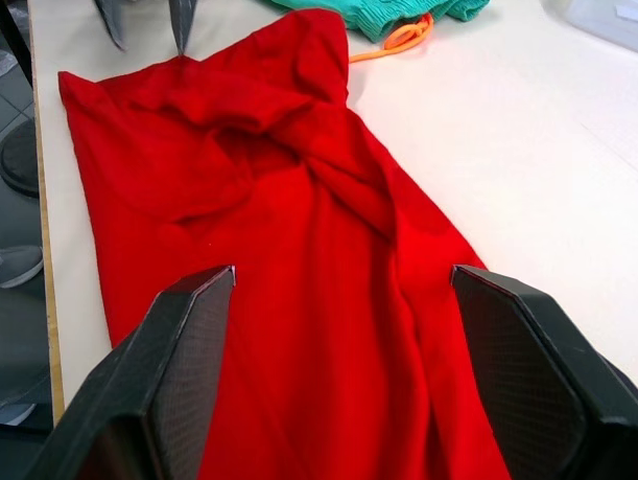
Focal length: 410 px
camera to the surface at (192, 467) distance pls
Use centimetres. 6.9 centimeters
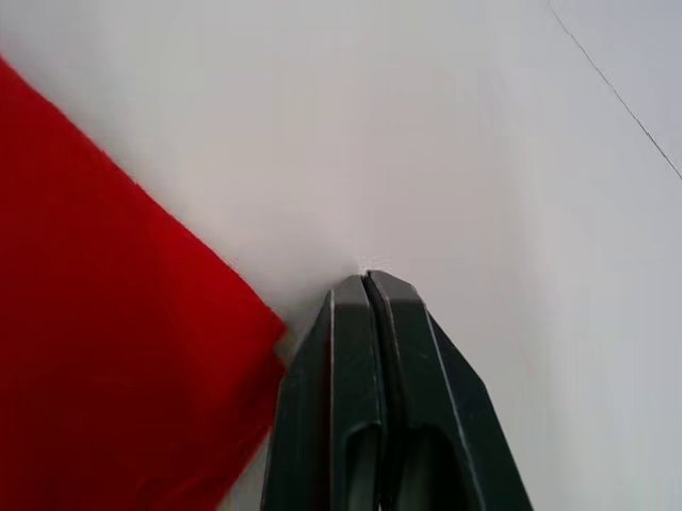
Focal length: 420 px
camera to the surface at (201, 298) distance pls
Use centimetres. 8.0 centimeters
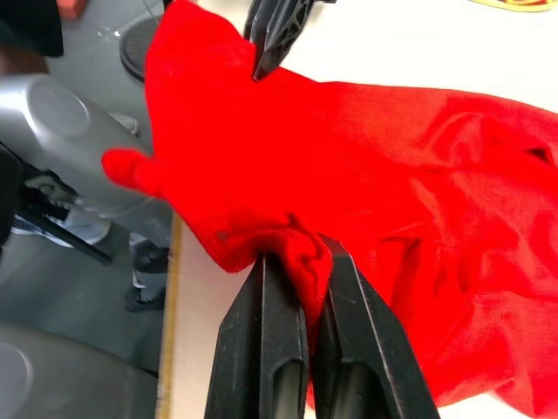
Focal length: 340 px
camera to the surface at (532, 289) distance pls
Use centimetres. 17.4 centimeters
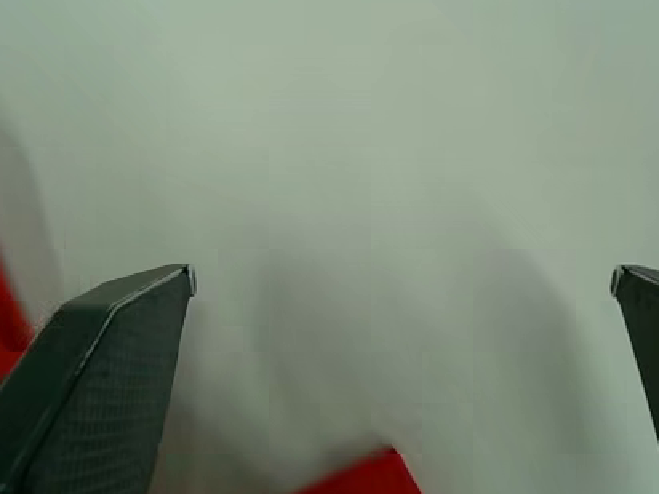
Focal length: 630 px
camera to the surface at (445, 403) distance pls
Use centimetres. 11.5 centimeters
